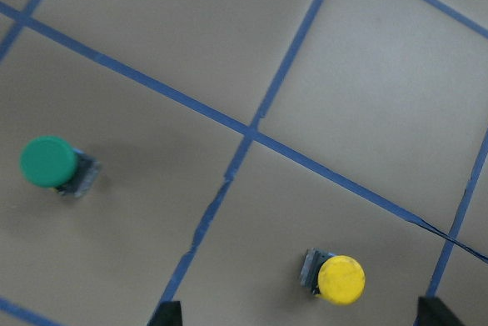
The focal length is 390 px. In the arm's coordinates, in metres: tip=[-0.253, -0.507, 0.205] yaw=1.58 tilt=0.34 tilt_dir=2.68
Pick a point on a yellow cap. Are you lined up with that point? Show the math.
Yellow cap: pixel (341, 275)
Going straight down, the gripper lands at: (247, 272)
Error right in the image ≈ 0.067 m
Error up in the image ≈ 0.000 m
Image right, in the arm's axes = (cos(yaw), sin(yaw)) = (cos(1.58), sin(1.58)) = (-0.009, 1.000)
Image up, in the arm's axes = (-sin(yaw), cos(yaw)) = (-1.000, -0.009)
Move = error right × image right + error up × image up = 0.067 × (-0.009, 1.000) + 0.000 × (-1.000, -0.009) = (-0.001, 0.067) m
New position = tip + move = (-0.253, -0.507) + (-0.001, 0.067) = (-0.254, -0.440) m
Distance to move = √((-0.001)² + 0.067²) = 0.067 m
Lined up (within 0.02 m)? 0.067 ≥ 0.02, so no
